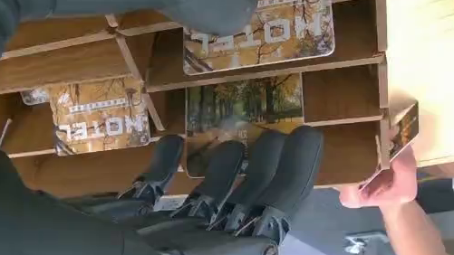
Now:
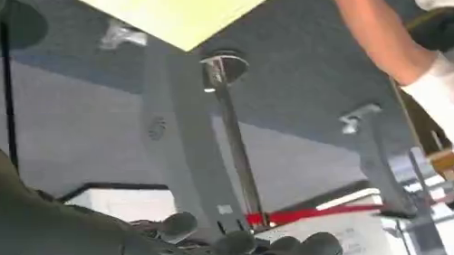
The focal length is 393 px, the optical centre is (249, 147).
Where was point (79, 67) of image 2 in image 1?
hidden
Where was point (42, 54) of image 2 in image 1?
hidden
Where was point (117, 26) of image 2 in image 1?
hidden
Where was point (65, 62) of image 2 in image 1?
hidden
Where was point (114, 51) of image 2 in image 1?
hidden
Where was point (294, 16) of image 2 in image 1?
hidden
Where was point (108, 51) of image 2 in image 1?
hidden
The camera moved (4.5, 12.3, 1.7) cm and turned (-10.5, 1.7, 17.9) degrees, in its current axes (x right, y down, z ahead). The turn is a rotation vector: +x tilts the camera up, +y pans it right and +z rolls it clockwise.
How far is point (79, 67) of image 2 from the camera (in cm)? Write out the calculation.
In image 1: hidden, so can't triangulate
Depth ≈ 171.9 cm
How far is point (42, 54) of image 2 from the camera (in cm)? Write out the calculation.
In image 1: hidden, so can't triangulate
Depth ≈ 159.2 cm
